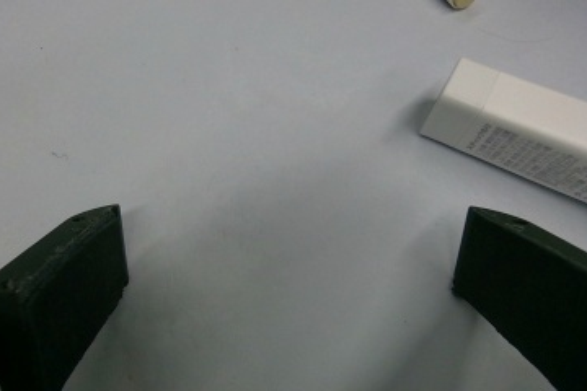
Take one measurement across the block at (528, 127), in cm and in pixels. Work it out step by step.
True size ≈ 2.5 cm
Endpoints: (511, 171), (545, 88)
Size in the image = √((545 - 511)² + (171 - 88)²) = 90 px
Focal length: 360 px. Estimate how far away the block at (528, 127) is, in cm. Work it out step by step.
Depth = focal length · true size / size in the image = 360 · 2.5 / 90 = 10.0 cm
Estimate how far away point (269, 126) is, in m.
0.122
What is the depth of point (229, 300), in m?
0.098
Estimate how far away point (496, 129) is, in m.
0.101
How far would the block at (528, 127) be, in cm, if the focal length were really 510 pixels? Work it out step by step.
Depth = focal length · true size / size in the image = 510 · 2.5 / 90 = 14.2 cm
